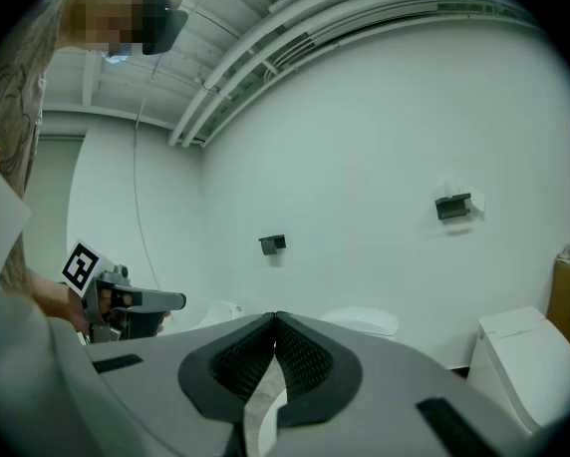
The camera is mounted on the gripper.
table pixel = No table visible
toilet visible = Yep
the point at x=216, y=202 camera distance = 1661 mm
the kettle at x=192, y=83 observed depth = Can't see any kettle
